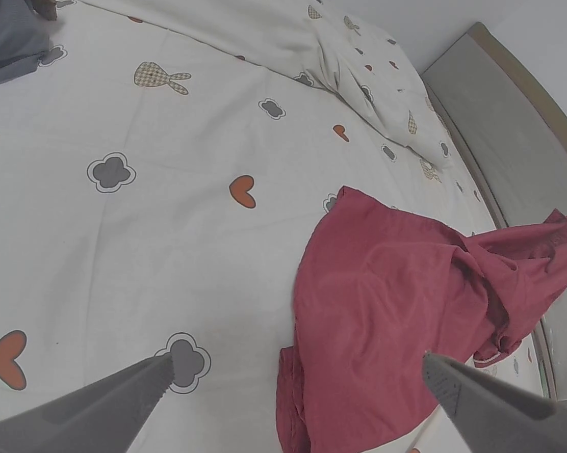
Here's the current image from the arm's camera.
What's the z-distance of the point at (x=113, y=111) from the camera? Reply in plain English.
Maybe 0.266 m.
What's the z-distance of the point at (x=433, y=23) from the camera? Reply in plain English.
Maybe 0.862 m.
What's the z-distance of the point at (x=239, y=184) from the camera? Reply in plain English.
Maybe 0.309 m.
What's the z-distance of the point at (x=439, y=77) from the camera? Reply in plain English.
Maybe 1.006 m.
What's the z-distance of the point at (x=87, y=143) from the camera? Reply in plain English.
Maybe 0.235 m.
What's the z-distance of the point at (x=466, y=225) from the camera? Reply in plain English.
Maybe 0.602 m.
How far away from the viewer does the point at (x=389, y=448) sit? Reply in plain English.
Estimated at 0.238 m.
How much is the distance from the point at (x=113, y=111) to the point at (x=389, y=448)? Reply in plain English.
It's about 0.510 m.
